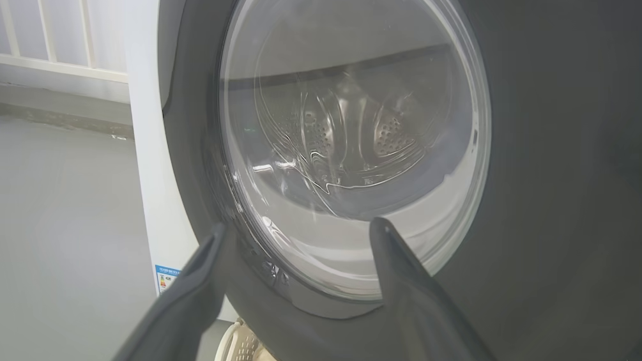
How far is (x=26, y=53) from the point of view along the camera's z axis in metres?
1.279

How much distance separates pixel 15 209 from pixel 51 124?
0.675 metres

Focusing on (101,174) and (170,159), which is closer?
(170,159)

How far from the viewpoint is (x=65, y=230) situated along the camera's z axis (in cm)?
76.7

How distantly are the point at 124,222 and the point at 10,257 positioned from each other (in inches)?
9.73

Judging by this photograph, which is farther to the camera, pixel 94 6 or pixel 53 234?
pixel 94 6

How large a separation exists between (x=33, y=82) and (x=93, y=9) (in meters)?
0.548

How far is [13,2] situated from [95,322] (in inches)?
55.47

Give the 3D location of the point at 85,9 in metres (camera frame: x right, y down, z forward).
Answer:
(-0.922, -0.670, 1.202)

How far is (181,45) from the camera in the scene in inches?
14.27

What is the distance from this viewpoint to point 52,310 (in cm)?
56.9

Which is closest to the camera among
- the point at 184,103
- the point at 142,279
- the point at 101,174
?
the point at 184,103

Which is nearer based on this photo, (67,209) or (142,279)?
(142,279)

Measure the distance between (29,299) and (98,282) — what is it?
120 millimetres

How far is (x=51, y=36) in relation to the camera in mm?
1245

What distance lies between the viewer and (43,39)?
49.17 inches

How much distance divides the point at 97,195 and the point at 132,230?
8.70 inches

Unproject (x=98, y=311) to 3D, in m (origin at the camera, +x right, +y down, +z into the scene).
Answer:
(-0.439, 0.259, 0.586)

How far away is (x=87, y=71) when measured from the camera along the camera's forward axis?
4.274 feet

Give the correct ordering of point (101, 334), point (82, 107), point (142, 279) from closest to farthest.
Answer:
point (101, 334) < point (142, 279) < point (82, 107)

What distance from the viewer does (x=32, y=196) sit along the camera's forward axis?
861 mm

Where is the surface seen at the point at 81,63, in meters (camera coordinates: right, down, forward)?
(-1.012, -0.496, 1.297)

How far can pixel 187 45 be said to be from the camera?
0.362m
